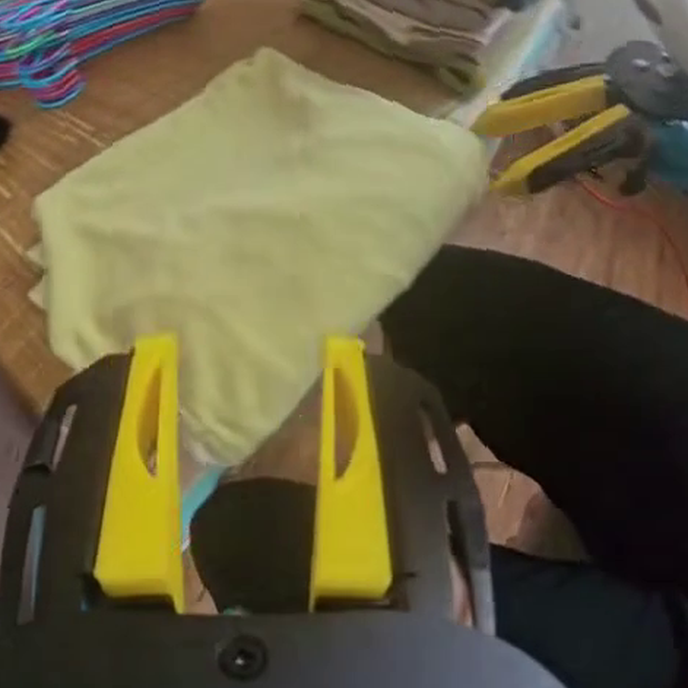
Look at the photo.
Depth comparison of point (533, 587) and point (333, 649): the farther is point (533, 587).
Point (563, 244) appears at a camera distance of 120.9 cm.
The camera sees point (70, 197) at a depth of 27.8 cm.
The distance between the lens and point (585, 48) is 123.7 cm.
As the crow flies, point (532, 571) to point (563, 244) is 118.0 cm.
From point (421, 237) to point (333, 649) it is 26.0 cm.
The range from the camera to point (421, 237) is 27.7 cm.
